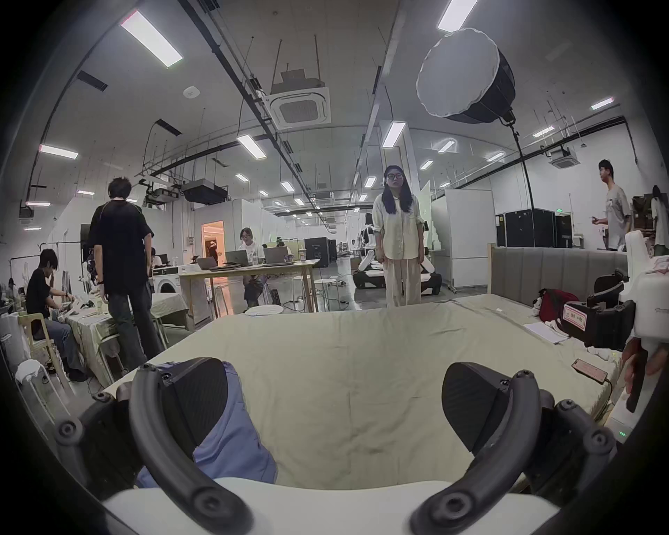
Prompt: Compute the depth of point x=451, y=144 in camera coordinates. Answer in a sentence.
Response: The distance between the lens and point x=451, y=144 is 5.69 m.

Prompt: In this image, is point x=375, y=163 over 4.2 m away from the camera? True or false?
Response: True.

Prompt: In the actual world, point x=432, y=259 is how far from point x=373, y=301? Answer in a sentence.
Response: The direct distance between point x=432, y=259 and point x=373, y=301 works out to 1.71 m.

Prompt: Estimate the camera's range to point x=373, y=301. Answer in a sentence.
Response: The distance between the camera and point x=373, y=301 comes out to 3.08 m.

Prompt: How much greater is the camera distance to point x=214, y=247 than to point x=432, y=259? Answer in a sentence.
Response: The front-to-back separation from point x=432, y=259 back to point x=214, y=247 is 2.82 m.

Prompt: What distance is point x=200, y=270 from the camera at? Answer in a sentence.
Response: Point x=200, y=270 appears at a camera distance of 2.25 m.

